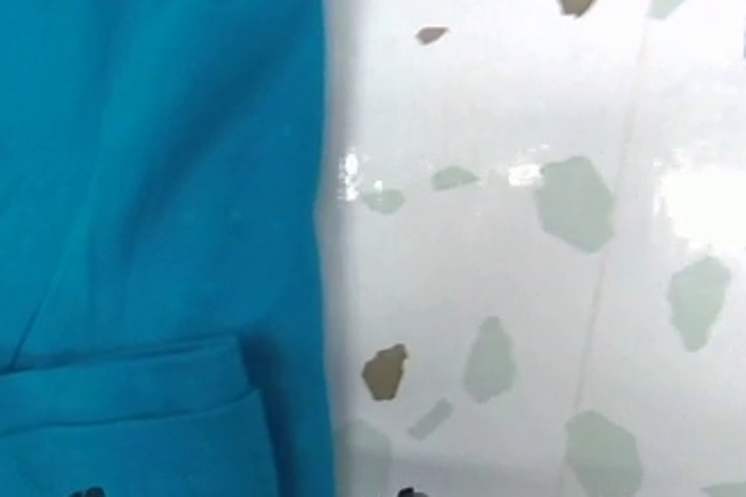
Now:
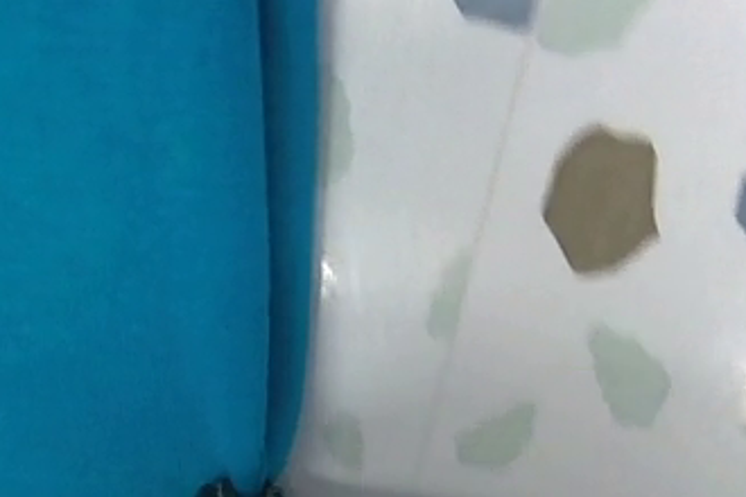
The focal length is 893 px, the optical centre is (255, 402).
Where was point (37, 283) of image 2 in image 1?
out of view
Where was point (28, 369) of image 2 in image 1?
out of view
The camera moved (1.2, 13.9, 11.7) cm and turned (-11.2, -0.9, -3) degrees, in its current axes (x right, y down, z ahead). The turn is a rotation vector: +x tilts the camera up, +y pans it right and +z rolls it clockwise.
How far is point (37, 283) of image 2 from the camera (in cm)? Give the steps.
Match in image 1: out of view, so can't triangulate
Estimated depth ≈ 14.7 cm
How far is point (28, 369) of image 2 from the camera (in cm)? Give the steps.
Match in image 1: out of view, so can't triangulate
Estimated depth ≈ 15.4 cm
